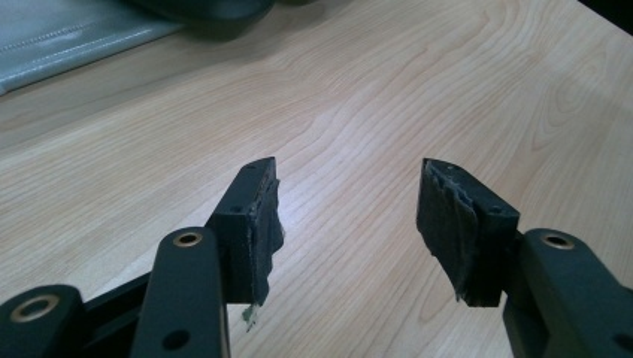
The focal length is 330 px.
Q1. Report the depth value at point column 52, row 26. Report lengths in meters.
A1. 0.203 m

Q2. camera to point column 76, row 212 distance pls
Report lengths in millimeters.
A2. 156 mm

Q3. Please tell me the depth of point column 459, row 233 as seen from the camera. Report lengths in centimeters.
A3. 8.2 cm

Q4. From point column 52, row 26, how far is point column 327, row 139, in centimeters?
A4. 18.8 cm

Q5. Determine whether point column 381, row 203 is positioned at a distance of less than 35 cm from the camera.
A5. yes

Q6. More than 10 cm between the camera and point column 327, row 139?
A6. yes

